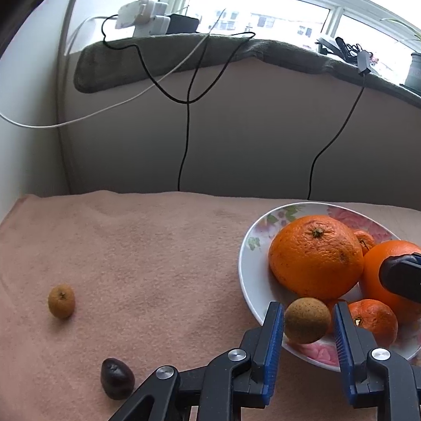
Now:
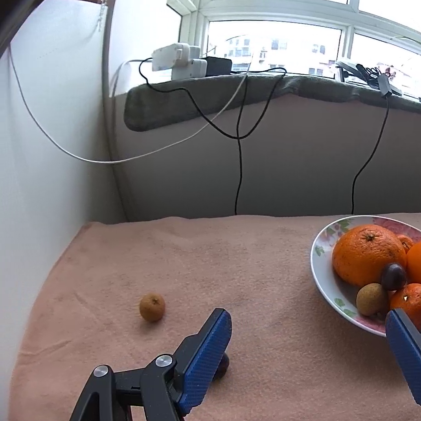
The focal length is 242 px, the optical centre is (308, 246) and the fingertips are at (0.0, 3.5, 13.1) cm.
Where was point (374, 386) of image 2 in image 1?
out of view
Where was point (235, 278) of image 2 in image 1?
[153, 270]
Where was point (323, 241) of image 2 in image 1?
[260, 231]
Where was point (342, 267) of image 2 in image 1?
[278, 268]
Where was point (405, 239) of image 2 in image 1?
[364, 237]
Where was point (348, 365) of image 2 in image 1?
[280, 394]
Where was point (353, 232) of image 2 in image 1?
[297, 224]
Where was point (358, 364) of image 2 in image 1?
[293, 393]
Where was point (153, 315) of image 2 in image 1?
[60, 312]
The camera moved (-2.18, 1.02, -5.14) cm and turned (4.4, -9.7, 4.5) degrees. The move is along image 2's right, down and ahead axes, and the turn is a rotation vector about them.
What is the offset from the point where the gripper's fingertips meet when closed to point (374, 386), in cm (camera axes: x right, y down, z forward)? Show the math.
Same point in image 1: out of view, so can't triangulate
Depth ~ 16.8 cm
Right of the camera ~ 5.4 cm
Down from the camera ~ 11.4 cm
Offset = (right, down, depth) - fingertips = (5.4, 11.4, 16.8) - (0.0, 3.5, 13.1) = (5.4, 7.9, 3.7) cm
Would the fingertips close on that exact spot? no
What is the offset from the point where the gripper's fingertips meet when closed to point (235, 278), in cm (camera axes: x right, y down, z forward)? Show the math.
Same point in image 1: (153, 270)
Lens distortion: too large to triangulate
Depth ~ 24.0 cm
Right of the camera ~ -7.6 cm
Down from the camera ~ 3.2 cm
Offset = (right, down, depth) - fingertips = (-7.6, 3.2, 24.0) - (0.0, 3.5, 13.1) = (-7.6, -0.3, 10.9) cm
Would the fingertips close on that exact spot? no
